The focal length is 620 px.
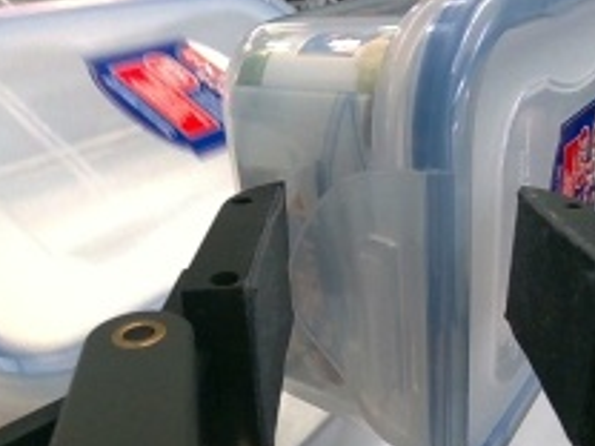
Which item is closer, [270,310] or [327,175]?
[270,310]

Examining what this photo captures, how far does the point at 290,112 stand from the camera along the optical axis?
12.0 centimetres

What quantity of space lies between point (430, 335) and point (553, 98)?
0.060m

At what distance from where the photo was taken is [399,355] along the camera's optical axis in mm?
116

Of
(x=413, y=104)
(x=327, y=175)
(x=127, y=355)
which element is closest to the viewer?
(x=127, y=355)

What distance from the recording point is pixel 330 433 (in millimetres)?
442

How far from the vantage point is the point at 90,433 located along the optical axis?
0.199ft

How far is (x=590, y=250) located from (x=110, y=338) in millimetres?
63

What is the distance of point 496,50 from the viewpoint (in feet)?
0.334

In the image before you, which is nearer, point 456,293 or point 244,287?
point 244,287

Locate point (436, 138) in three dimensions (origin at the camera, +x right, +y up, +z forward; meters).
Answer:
(0.022, 0.013, 0.096)

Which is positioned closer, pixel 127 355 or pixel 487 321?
pixel 127 355

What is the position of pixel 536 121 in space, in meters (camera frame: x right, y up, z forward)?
(0.049, 0.021, 0.124)

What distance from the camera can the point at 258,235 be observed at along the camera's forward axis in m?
0.094

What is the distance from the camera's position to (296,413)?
0.428 metres

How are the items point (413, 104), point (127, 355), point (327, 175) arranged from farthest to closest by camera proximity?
point (327, 175) → point (413, 104) → point (127, 355)

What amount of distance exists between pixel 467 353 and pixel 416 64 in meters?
0.054

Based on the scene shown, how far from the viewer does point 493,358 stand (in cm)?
12.5

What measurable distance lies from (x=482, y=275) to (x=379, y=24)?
4.9 cm

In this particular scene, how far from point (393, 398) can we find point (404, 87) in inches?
2.40

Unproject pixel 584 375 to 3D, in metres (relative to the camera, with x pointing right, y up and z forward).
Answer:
(0.038, -0.020, 0.078)

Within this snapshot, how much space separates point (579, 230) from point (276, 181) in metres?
0.063

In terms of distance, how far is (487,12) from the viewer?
99 millimetres
